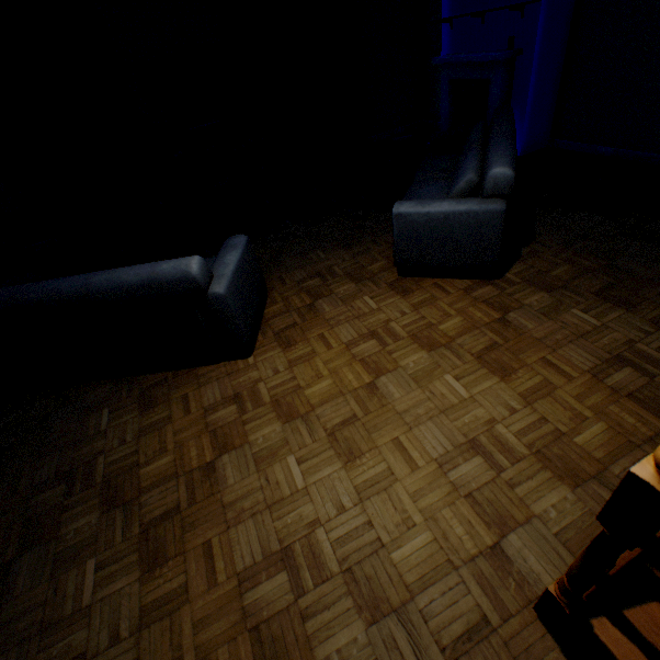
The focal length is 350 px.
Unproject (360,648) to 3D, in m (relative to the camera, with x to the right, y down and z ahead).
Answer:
(0.13, 1.40, 1.56)

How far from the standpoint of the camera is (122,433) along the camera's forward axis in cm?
276

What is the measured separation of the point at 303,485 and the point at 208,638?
81 cm

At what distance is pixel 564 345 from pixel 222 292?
8.48 feet

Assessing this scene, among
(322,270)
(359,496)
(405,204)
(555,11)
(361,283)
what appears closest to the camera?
(359,496)

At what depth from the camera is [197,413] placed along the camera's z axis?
2.77 meters

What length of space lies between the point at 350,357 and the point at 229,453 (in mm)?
1155

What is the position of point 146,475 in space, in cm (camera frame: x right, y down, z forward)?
(-126, 99, 244)

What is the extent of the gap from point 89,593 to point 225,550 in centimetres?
75

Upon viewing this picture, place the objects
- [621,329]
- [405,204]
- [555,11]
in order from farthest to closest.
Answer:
1. [555,11]
2. [405,204]
3. [621,329]

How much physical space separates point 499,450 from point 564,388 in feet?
2.20

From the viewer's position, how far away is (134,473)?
97.2 inches

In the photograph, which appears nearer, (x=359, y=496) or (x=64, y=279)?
(x=359, y=496)

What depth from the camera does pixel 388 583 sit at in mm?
1712

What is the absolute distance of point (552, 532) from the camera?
5.69ft

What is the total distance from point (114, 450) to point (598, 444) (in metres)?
3.22

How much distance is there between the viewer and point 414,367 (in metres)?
2.69

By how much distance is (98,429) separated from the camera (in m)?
2.85

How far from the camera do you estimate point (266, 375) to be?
2937 millimetres

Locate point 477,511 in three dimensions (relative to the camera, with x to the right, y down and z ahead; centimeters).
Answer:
(78, 96, 187)

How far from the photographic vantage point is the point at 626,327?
8.50 feet

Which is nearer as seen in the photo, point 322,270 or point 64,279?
point 64,279

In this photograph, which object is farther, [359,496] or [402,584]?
[359,496]
